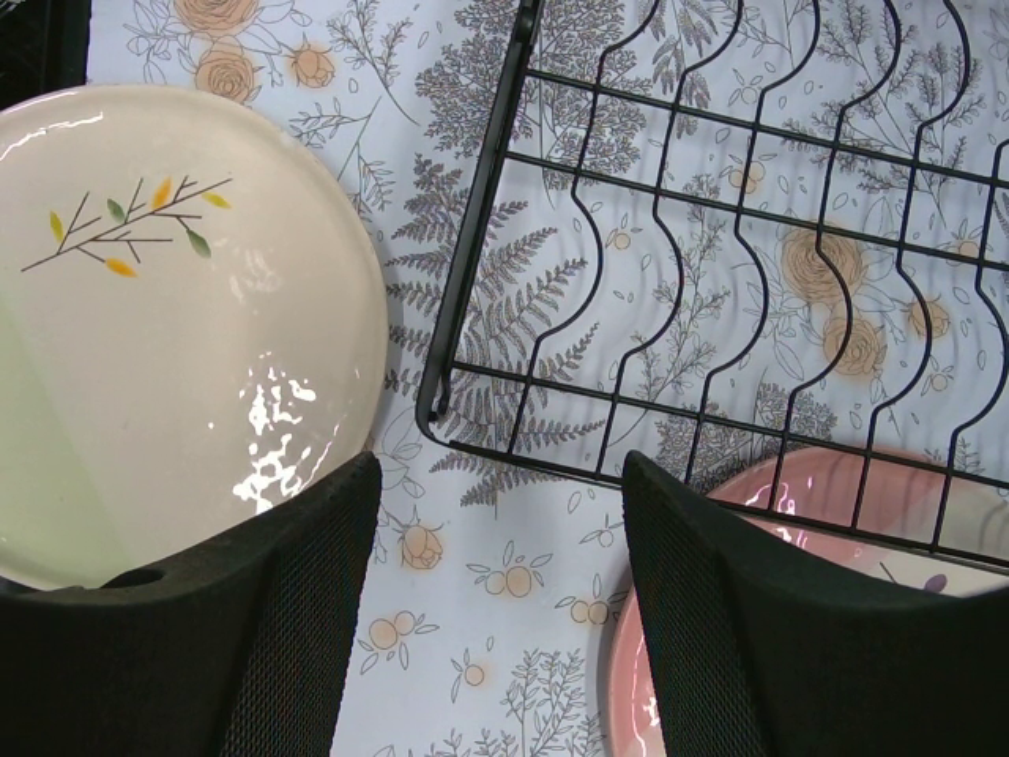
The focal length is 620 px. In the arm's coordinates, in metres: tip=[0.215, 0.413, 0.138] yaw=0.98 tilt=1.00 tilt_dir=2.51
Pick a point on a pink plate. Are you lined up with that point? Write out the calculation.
Pink plate: pixel (822, 480)
Going straight down, the gripper lands at: (487, 466)
Error right in the image ≈ 0.141 m
Error up in the image ≈ -0.006 m
Image right, in the arm's axes = (cos(yaw), sin(yaw)) = (cos(0.98), sin(0.98)) = (0.557, 0.830)
Image up, in the arm's axes = (-sin(yaw), cos(yaw)) = (-0.830, 0.557)
Move = error right × image right + error up × image up = 0.141 × (0.557, 0.830) + (-0.006) × (-0.830, 0.557) = (0.084, 0.114) m
Goal = tip + move = (0.215, 0.413) + (0.084, 0.114) = (0.299, 0.527) m
Length of the move = √(0.084² + 0.114²) = 0.142 m
Lined up (within 0.02 m)? 0.142 ≥ 0.02, so no
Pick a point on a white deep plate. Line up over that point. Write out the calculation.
White deep plate: pixel (194, 330)
Going straight down, the gripper lands at: (487, 466)
Error right in the image ≈ -0.123 m
Error up in the image ≈ 0.056 m
Image right, in the arm's axes = (cos(yaw), sin(yaw)) = (cos(0.98), sin(0.98)) = (0.557, 0.830)
Image up, in the arm's axes = (-sin(yaw), cos(yaw)) = (-0.830, 0.557)
Move = error right × image right + error up × image up = -0.123 × (0.557, 0.830) + 0.056 × (-0.830, 0.557) = (-0.115, -0.071) m
Goal = tip + move = (0.215, 0.413) + (-0.115, -0.071) = (0.100, 0.342) m
Length of the move = √((-0.115)² + (-0.071)²) = 0.135 m
Lined up to begin with (within 0.02 m)? 0.135 ≥ 0.02, so no
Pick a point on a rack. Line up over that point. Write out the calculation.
Rack: pixel (489, 401)
Going straight down, the gripper lands at: (487, 466)
Error right in the image ≈ 0.001 m
Error up in the image ≈ 0.029 m
Image right, in the arm's axes = (cos(yaw), sin(yaw)) = (cos(0.98), sin(0.98)) = (0.557, 0.830)
Image up, in the arm's axes = (-sin(yaw), cos(yaw)) = (-0.830, 0.557)
Move = error right × image right + error up × image up = 0.001 × (0.557, 0.830) + 0.029 × (-0.830, 0.557) = (-0.024, 0.017) m
Goal = tip + move = (0.215, 0.413) + (-0.024, 0.017) = (0.191, 0.430) m
Length of the move = √((-0.024)² + 0.017²) = 0.029 m
Lined up to begin with (within 0.02 m)? 0.029 ≥ 0.02, so no
